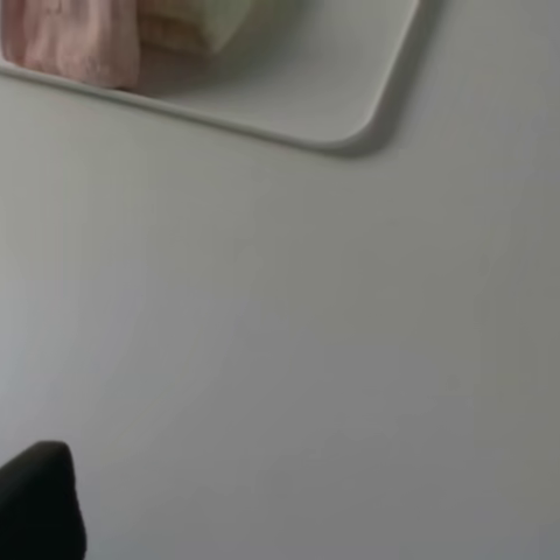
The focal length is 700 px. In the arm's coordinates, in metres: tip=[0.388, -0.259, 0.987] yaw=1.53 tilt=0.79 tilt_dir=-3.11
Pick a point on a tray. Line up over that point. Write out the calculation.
Tray: pixel (349, 117)
Spot straight below the gripper: (369, 540)
Offset right in the picture ≈ -0.006 m
Offset up in the picture ≈ 0.259 m
Picture right, in the arm's axes = (cos(yaw), sin(yaw)) = (cos(1.53), sin(1.53)) = (0.041, 0.999)
Picture up, in the arm's axes = (-sin(yaw), cos(yaw)) = (-0.999, 0.041)
Move = offset right × picture right + offset up × picture up = -0.006 × (0.041, 0.999) + 0.259 × (-0.999, 0.041) = (-0.259, 0.005) m
Target = tip + move = (0.388, -0.259) + (-0.259, 0.005) = (0.129, -0.254) m
Distance to move = √((-0.259)² + 0.005²) = 0.259 m
Lined up already (within 0.02 m)? 0.259 ≥ 0.02, so no
